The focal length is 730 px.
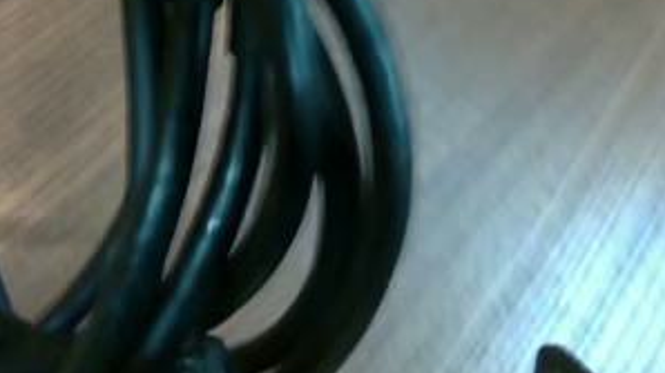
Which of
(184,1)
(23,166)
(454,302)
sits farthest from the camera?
(454,302)

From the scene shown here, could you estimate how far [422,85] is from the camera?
10.16 inches

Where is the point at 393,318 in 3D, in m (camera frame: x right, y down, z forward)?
(0.020, 0.041, 0.234)

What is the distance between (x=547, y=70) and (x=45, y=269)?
19.7 centimetres

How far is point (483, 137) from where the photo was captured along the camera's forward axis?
10.42 inches

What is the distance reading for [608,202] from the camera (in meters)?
0.285

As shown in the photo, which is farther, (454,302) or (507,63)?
(507,63)

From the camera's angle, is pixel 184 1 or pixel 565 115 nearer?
pixel 184 1

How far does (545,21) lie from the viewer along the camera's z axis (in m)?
0.292

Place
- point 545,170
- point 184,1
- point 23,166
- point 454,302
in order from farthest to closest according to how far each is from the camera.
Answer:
1. point 545,170
2. point 454,302
3. point 23,166
4. point 184,1

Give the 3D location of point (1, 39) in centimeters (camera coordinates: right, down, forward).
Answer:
(-9.0, -4.0, 20.2)

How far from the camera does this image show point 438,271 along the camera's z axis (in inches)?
9.64

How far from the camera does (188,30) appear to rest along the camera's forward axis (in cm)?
8.8

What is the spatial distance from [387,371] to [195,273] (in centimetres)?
14.8

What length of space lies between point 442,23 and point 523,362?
126 mm

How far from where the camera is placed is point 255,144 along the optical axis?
8.9cm

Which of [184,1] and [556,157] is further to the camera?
[556,157]

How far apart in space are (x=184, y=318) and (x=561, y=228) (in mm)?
206

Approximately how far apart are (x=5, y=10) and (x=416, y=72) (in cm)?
13.2

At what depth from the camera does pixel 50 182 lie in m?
0.200

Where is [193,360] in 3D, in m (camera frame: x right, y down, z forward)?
(-0.016, 0.020, 0.086)

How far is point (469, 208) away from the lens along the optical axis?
25.5 cm

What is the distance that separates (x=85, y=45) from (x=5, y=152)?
0.038 m
